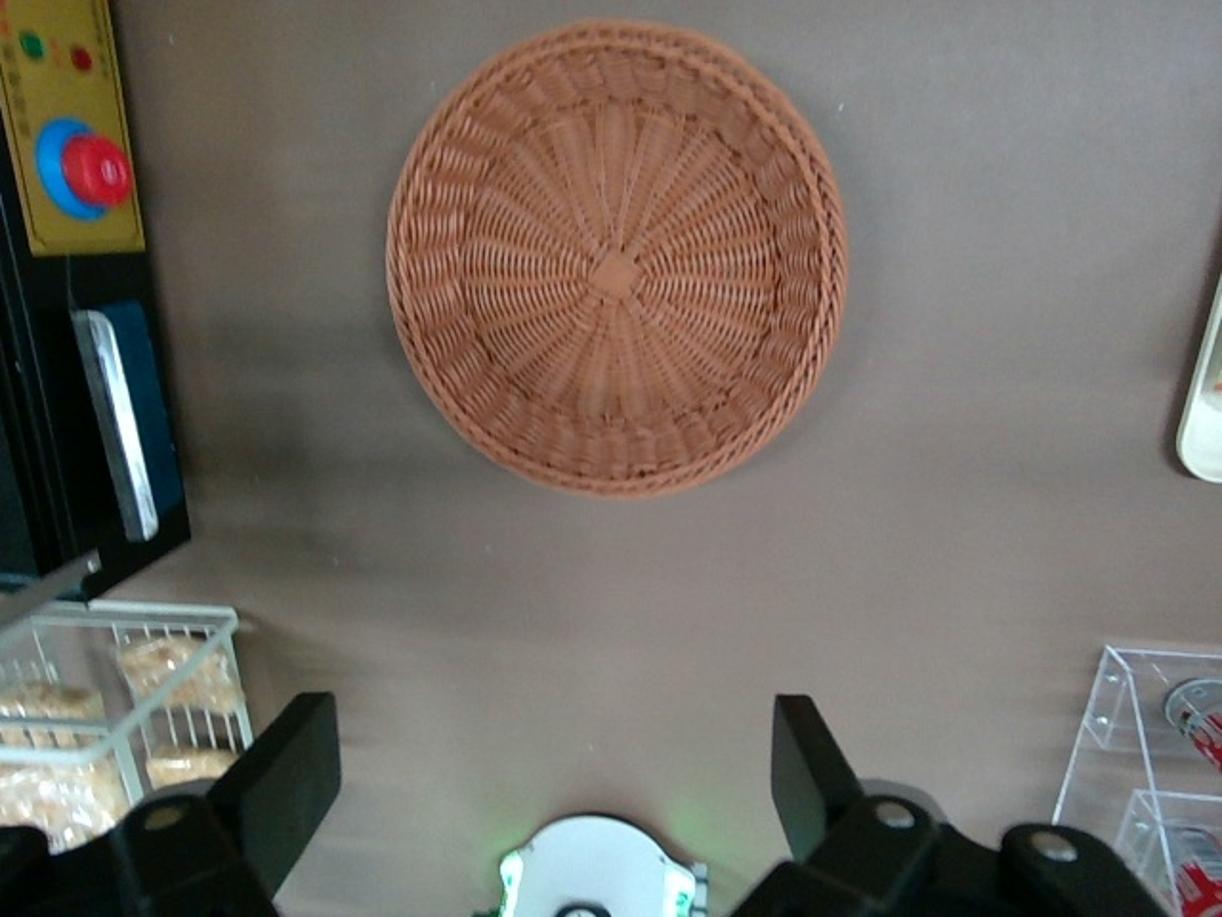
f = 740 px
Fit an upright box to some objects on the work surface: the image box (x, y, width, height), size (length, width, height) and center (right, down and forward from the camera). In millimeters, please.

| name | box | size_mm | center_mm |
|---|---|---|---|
| round wicker basket | [388, 21, 460, 476] | [281, 280, 59] | [2, -121, 492] |

